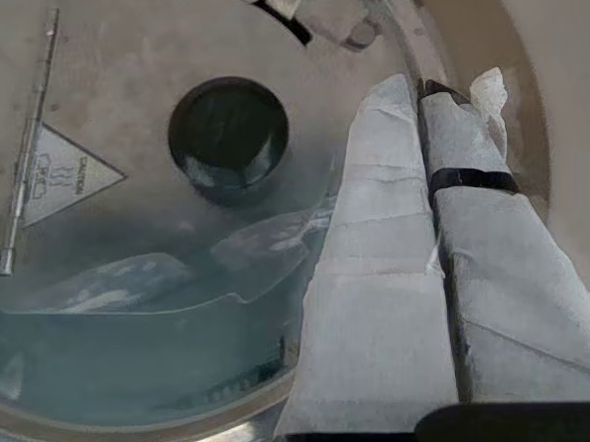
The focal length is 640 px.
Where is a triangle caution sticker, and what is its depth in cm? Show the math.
Position in the image: (71, 173)
Edge pixels: (40, 220), (83, 149)
Apparent size = √((83 − 40)² + (220 − 149)²) = 83 px
Physical size ≈ 3.0 cm
Distance from the camera = focal length × physical size ÷ apparent size = 640 × 3.0 ÷ 83 = 23.1 cm
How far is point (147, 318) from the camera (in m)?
0.22
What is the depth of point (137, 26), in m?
0.26
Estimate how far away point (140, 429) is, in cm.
20.9
